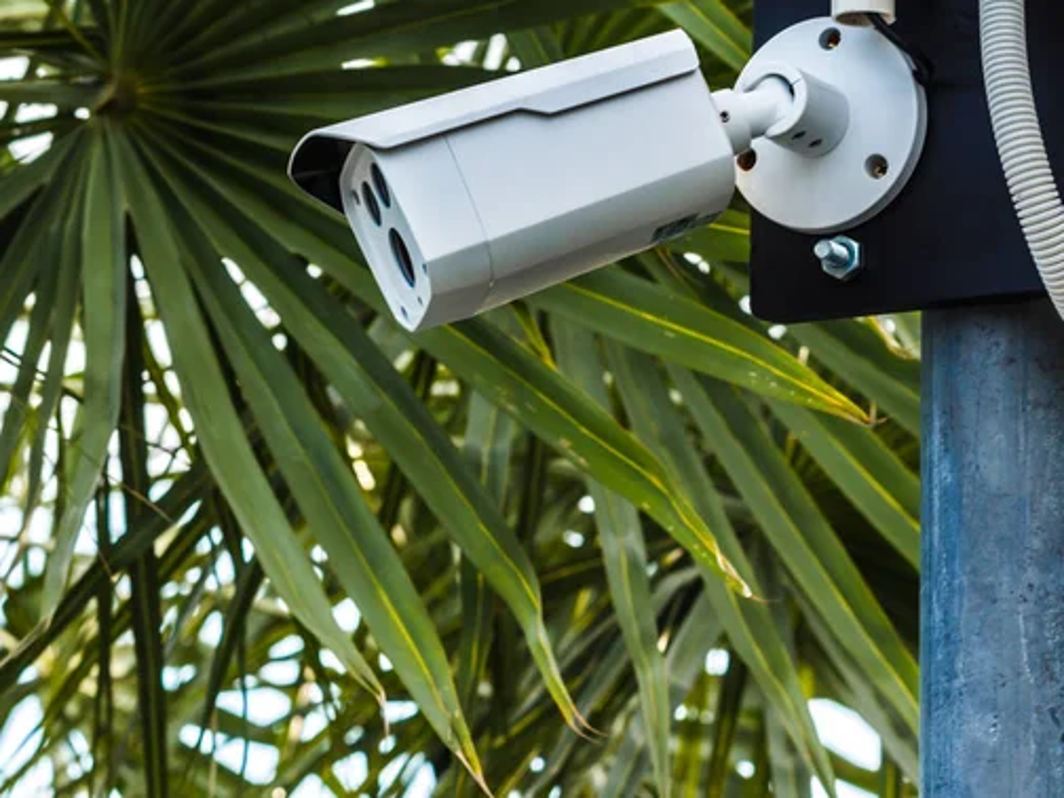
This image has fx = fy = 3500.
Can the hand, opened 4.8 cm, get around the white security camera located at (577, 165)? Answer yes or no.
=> No
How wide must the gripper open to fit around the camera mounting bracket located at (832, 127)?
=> 9 cm
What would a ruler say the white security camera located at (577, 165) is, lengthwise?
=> 23 cm
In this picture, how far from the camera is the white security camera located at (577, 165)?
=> 136 cm
